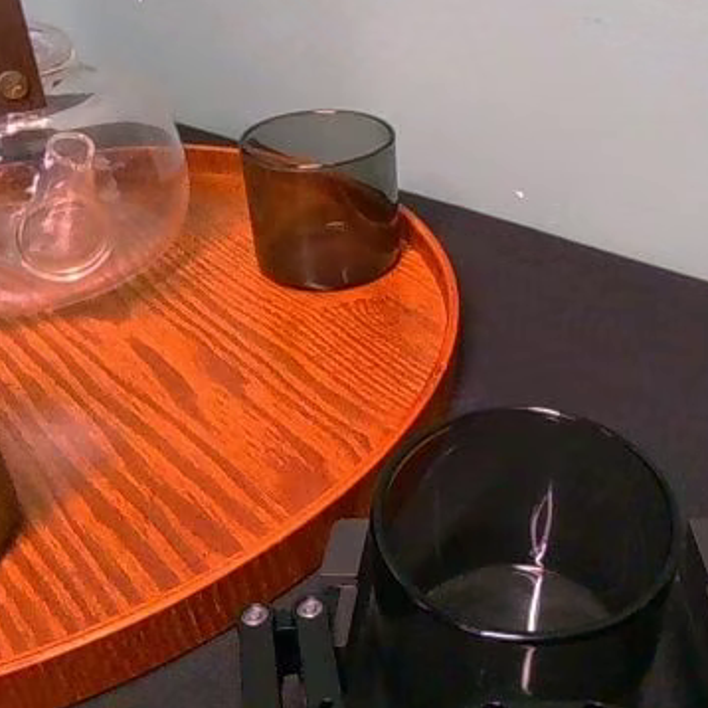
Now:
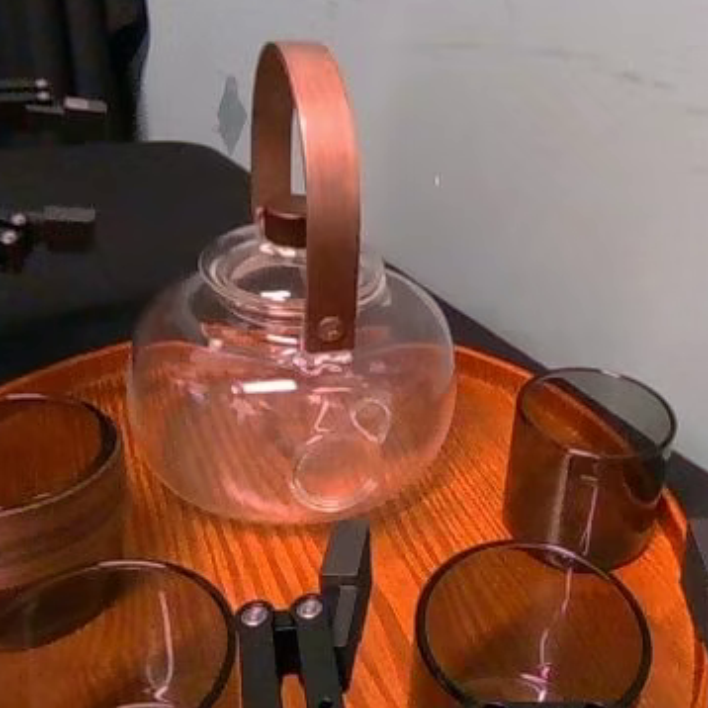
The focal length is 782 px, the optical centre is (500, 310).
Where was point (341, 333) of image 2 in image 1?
[26, 88]
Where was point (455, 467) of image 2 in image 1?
[207, 242]
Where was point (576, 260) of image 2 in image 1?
[292, 38]
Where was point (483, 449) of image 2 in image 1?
[234, 224]
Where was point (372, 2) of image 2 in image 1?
out of view
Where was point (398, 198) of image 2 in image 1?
[101, 27]
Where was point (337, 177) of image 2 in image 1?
out of view
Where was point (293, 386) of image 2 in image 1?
out of view
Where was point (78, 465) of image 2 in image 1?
out of view
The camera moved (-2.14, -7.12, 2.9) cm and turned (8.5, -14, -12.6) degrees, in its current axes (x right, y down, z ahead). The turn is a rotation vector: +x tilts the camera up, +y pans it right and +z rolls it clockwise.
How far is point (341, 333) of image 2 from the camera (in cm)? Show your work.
Same point in image 1: (26, 88)
Lens distortion: small
With the camera's turn undone = (26, 88) rotated by (-8.5, 14, 12.6) degrees = (306, 159)
Parallax in y = 159 − 333 = -174 px
Pixels from centre = 159 − 310 = -151 px
Depth = (focal length × move down − pixels from centre × move ahead) ÷ parallax = (782 × (-7.12) − (-151) × 2.9) ÷ (-174) = (-5567.84 − (-437.9)) ÷ (-174) = -5129.94 ÷ (-174) = 29.5 cm
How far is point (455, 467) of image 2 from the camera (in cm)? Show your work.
Same point in image 1: (207, 242)
Lens distortion: small
With the camera's turn undone = (207, 242) rotated by (-8.5, 14, 12.6) degrees = (418, 320)
Parallax in y = 320 − 467 = -147 px
Pixels from centre = 320 − 310 = 10 px
Depth = (focal length × move down − pixels from centre × move ahead) ÷ parallax = (782 × (-7.12) − 10 × 2.9) ÷ (-147) = (-5567.84 − 29) ÷ (-147) = -5596.84 ÷ (-147) = 38.1 cm
